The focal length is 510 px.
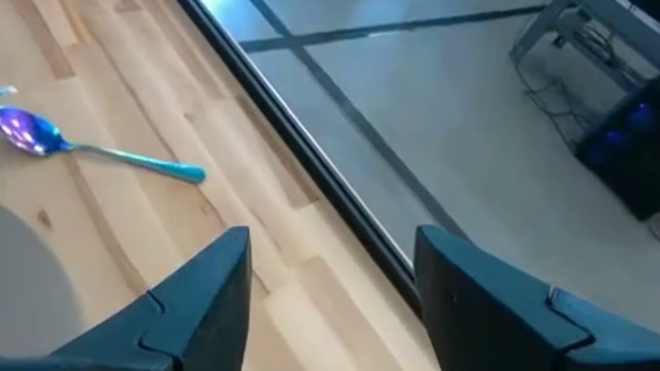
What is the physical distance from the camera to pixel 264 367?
431 millimetres

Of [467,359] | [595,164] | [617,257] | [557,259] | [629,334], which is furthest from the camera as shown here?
[595,164]

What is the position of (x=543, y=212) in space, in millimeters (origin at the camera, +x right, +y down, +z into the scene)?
(898, 112, 2209)

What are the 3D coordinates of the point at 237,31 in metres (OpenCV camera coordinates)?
(-0.403, -0.669, 2.162)

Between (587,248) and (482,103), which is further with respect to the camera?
(482,103)

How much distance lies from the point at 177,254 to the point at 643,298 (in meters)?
2.197

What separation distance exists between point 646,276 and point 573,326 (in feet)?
8.294

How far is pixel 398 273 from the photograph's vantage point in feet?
1.763

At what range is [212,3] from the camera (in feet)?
7.254

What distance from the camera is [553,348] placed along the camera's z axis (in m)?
0.066

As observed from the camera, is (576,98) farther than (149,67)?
Yes

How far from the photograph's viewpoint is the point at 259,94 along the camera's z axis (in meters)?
0.621

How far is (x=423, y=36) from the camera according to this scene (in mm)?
2779

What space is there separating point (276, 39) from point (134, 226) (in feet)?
6.226

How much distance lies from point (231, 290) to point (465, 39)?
308.8cm

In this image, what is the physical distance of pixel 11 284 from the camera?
0.383m

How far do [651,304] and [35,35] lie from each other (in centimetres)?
234.3

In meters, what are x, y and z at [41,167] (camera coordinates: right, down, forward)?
(-0.269, -0.017, 0.453)

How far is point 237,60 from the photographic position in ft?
2.110

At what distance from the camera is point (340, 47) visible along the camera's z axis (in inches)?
94.39

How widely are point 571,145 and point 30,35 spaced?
8.642ft

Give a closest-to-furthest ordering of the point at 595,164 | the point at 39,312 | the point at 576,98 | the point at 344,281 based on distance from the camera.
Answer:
the point at 39,312 → the point at 344,281 → the point at 595,164 → the point at 576,98

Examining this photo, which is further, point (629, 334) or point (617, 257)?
point (617, 257)
